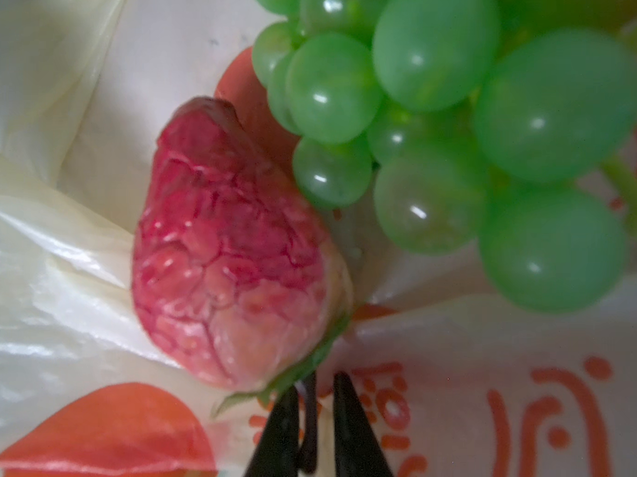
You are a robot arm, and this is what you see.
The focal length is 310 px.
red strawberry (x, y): (x=230, y=258)
